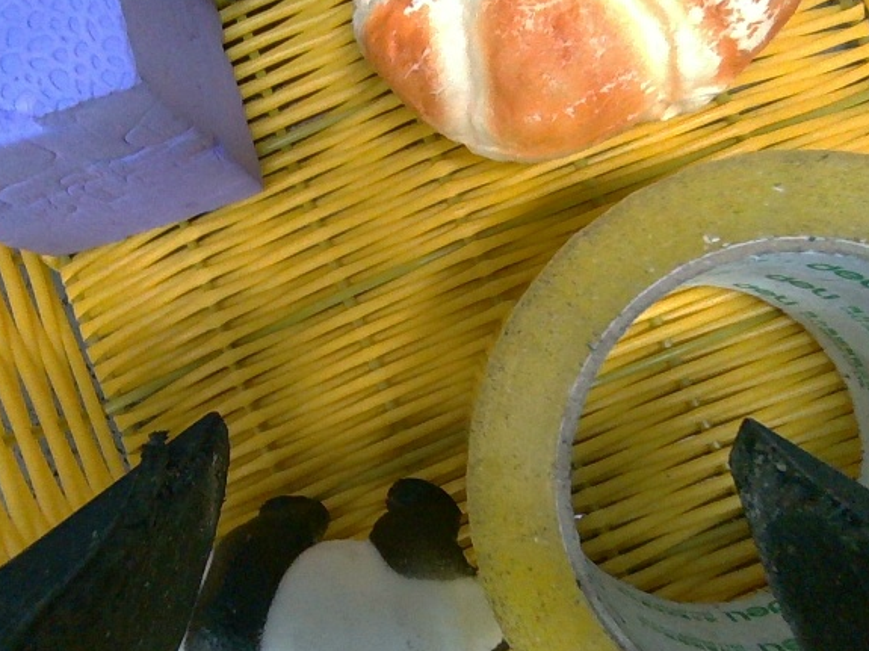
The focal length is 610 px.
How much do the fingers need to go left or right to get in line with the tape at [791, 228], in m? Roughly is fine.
Something like 0.05 metres right.
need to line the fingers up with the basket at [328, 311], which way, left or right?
I'm going with left.
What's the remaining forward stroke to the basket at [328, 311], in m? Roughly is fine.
Around 0.06 metres forward.
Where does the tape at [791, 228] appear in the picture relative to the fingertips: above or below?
In the picture, the tape at [791, 228] is above the fingertips.
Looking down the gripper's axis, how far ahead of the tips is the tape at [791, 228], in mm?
Roughly 14 millimetres ahead of the tips.
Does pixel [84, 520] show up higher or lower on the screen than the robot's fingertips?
Pixel [84, 520] is lower in the camera image.
